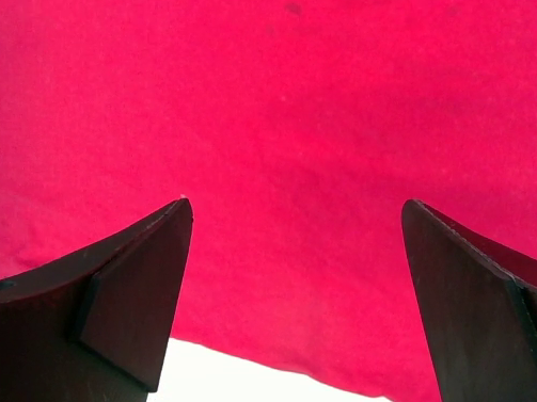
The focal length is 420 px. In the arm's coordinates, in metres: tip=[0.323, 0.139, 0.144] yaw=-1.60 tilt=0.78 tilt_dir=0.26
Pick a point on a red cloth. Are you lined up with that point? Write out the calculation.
Red cloth: at (299, 64)
Where the gripper would land, going straight down: (351, 160)
Offset right in the image ≈ -0.034 m
Offset up in the image ≈ 0.061 m
Image right, in the arm's axes = (cos(yaw), sin(yaw)) = (cos(-1.60), sin(-1.60)) = (-0.029, -1.000)
Image up, in the arm's axes = (-sin(yaw), cos(yaw)) = (1.000, -0.029)
Move = offset right * image right + offset up * image up = -0.034 * (-0.029, -1.000) + 0.061 * (1.000, -0.029) = (0.062, 0.032) m
New position = tip + move = (0.323, 0.139) + (0.062, 0.032) = (0.385, 0.171) m
Distance to move = sqrt(0.062^2 + 0.032^2) = 0.070 m
Lined up (within 0.02 m)? 0.070 >= 0.02, so no
